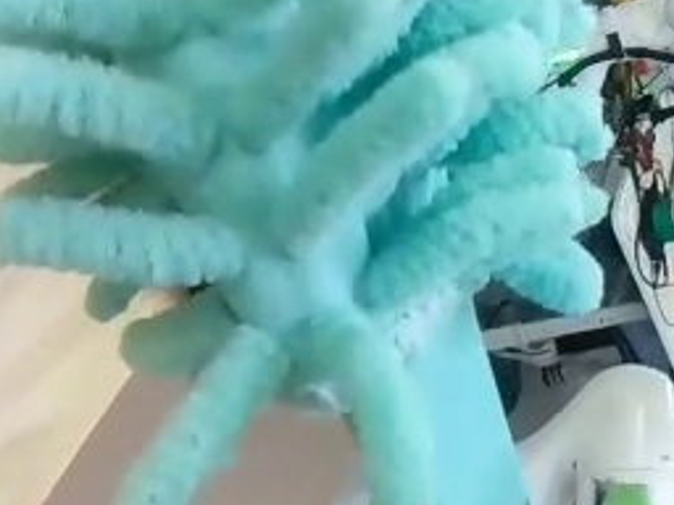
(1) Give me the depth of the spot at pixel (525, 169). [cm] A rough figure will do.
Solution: The depth is 10 centimetres.
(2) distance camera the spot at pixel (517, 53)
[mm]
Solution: Approximately 91 millimetres.
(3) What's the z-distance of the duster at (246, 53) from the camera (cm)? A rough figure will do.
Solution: I'd say 9 centimetres.
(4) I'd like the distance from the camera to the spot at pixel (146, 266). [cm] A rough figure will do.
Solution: Somewhere near 10 centimetres.
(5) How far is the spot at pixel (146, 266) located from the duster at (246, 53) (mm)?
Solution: Around 23 millimetres, point to point.
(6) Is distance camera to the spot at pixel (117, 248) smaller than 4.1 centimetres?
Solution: nope
